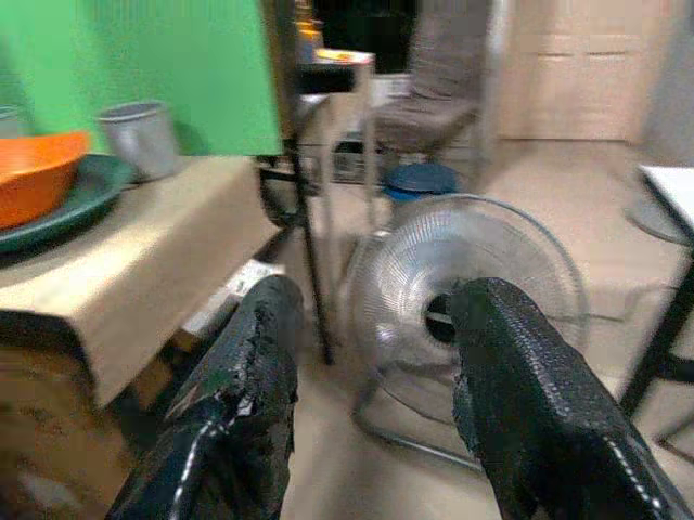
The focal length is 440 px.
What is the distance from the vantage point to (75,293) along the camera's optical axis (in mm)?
332

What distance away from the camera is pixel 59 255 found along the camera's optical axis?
37.5cm

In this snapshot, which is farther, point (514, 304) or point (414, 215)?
point (414, 215)

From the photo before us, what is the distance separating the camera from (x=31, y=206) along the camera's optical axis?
0.42 meters

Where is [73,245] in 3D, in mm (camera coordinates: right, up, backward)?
(-245, 11, -391)

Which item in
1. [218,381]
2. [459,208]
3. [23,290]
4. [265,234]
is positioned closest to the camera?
[218,381]

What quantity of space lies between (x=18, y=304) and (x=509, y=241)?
2.342ft

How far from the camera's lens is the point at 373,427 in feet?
3.14

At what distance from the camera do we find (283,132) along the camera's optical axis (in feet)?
1.87

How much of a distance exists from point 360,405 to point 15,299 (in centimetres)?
80.9

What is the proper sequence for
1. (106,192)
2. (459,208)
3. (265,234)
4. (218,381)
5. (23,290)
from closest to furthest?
(218,381), (23,290), (106,192), (265,234), (459,208)

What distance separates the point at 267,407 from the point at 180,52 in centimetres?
56.9

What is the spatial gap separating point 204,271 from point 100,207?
4.63 inches

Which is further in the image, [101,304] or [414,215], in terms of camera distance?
[414,215]

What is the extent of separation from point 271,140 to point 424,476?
0.70m

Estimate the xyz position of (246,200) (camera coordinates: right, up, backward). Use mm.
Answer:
(-121, 68, -532)

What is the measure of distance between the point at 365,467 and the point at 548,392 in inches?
36.43

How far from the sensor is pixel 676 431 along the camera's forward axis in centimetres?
86.4

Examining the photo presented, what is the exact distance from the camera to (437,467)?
0.88 m

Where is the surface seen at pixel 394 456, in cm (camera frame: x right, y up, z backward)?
(9.8, -41.3, -90.5)

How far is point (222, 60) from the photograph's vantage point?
0.52 meters

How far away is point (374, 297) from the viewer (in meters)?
0.86

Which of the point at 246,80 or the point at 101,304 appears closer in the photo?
the point at 101,304
